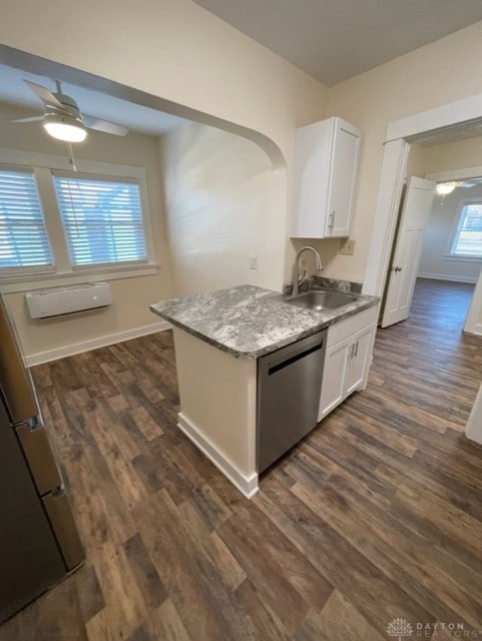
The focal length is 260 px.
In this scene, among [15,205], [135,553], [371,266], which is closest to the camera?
[135,553]

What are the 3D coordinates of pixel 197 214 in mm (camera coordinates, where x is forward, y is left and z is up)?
(3016, 509, 1248)

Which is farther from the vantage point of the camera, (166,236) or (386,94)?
(166,236)

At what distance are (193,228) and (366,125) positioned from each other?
1.98 m

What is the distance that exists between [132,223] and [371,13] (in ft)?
9.84

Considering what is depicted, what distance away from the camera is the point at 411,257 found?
4023mm

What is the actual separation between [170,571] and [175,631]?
199 millimetres

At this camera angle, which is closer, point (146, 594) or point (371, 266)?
point (146, 594)

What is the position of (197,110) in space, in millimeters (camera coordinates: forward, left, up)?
(1372, 232, 1128)

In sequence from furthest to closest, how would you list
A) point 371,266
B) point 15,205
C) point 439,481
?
point 15,205, point 371,266, point 439,481

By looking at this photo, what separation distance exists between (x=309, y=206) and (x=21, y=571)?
8.33ft

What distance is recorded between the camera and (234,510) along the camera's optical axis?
1421 mm

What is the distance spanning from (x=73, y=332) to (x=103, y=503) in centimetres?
233

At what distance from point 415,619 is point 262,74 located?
289 cm

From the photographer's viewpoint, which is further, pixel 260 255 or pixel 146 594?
pixel 260 255

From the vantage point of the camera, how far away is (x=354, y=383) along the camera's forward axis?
222 centimetres

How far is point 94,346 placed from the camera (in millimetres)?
3369

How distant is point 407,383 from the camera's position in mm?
2559

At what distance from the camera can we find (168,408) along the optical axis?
7.33ft

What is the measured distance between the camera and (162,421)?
2.08 meters

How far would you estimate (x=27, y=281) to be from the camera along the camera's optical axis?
279 centimetres

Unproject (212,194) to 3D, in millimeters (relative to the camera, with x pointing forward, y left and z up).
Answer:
(2713, 298, 1336)

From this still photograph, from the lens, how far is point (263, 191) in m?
2.20
